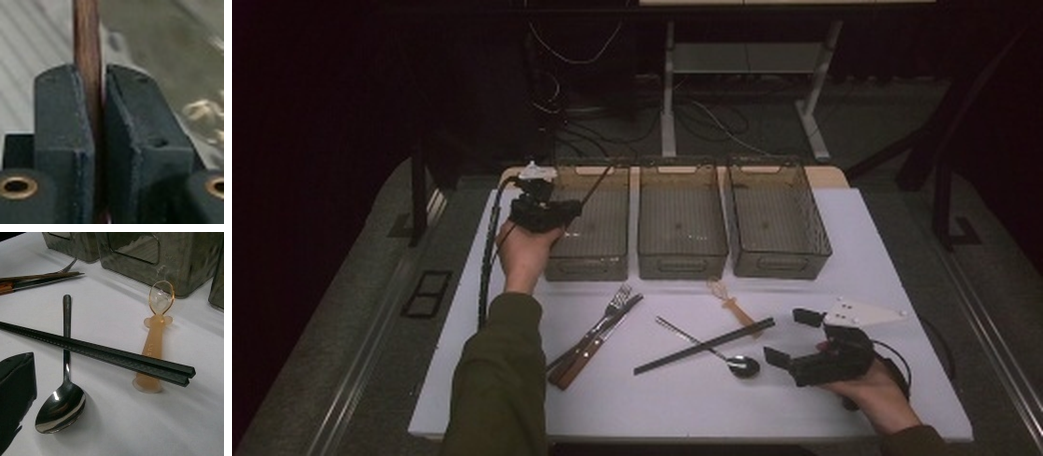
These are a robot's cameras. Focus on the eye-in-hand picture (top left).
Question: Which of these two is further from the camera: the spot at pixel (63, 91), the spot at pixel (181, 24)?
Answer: the spot at pixel (181, 24)

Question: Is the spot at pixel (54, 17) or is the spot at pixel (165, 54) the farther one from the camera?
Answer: the spot at pixel (54, 17)

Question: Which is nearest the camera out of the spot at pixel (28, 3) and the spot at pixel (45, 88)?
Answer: the spot at pixel (45, 88)

